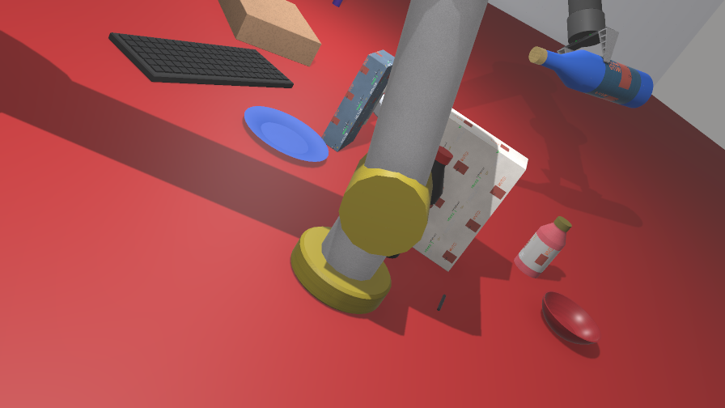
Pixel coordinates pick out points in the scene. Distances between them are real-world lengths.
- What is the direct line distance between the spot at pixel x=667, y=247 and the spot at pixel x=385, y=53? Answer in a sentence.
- The 3D distance between the spot at pixel x=667, y=247 and the spot at pixel x=385, y=53 comes to 116.9 centimeters.
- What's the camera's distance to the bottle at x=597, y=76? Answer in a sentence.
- Judging by eye, the bottle at x=597, y=76 is 120.5 centimeters from the camera.
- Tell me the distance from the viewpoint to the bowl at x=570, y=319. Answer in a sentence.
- The estimated depth of the bowl at x=570, y=319 from the camera is 109.5 centimeters.
